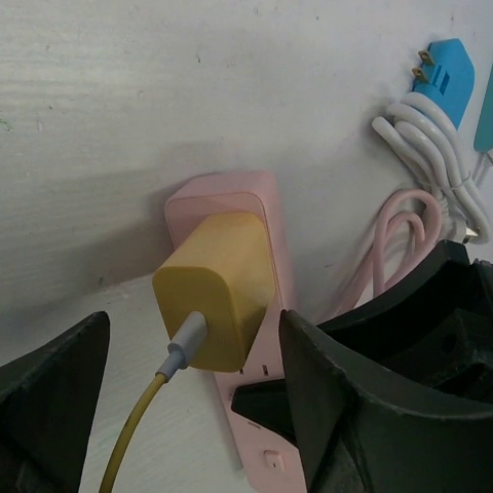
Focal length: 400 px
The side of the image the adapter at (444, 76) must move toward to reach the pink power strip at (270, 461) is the left.
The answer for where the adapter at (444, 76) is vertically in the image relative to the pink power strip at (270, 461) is up.
